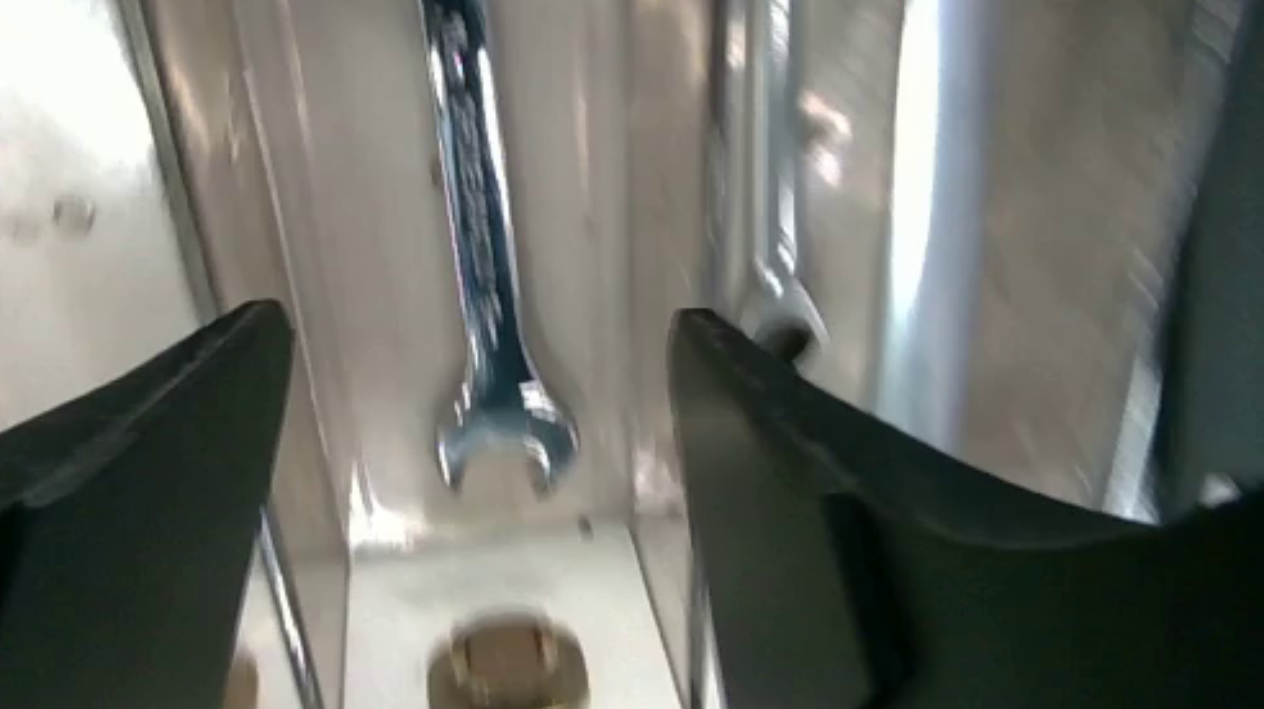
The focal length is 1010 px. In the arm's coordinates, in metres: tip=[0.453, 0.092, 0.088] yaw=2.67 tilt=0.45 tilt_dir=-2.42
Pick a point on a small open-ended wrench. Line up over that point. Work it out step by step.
Small open-ended wrench: at (458, 106)
Spot straight below the gripper: (436, 153)
Offset right in the image ~ 0.005 m
Offset up in the image ~ 0.010 m
Image right, in the arm's axes = (cos(yaw), sin(yaw)) = (cos(2.67), sin(2.67)) = (-0.891, 0.454)
Image up, in the arm's axes = (-sin(yaw), cos(yaw)) = (-0.454, -0.891)
Move = offset right * image right + offset up * image up = 0.005 * (-0.891, 0.454) + 0.010 * (-0.454, -0.891) = (-0.009, -0.007) m
Goal = tip + move = (0.453, 0.092) + (-0.009, -0.007) = (0.444, 0.085) m
Length of the move = sqrt((-0.009)**2 + (-0.007)**2) = 0.011 m
Lined up already (within 0.02 m)? 0.011 < 0.02, so yes
